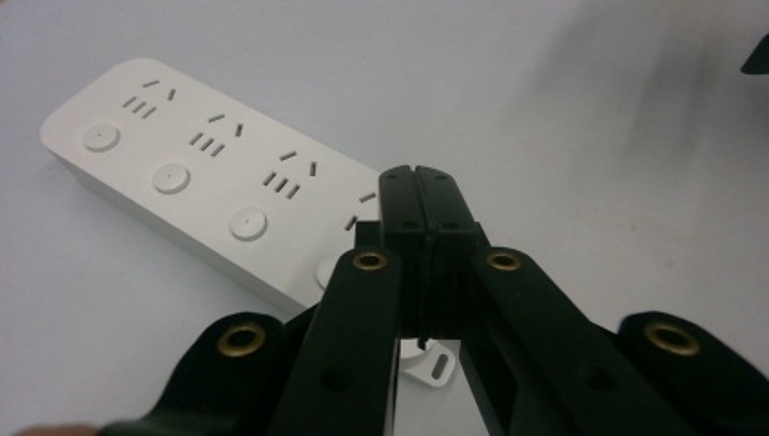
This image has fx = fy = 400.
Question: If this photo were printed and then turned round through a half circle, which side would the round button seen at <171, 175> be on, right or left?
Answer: right

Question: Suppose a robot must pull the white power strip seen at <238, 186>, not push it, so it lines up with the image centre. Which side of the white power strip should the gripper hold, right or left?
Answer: right

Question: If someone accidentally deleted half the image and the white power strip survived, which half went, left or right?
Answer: right

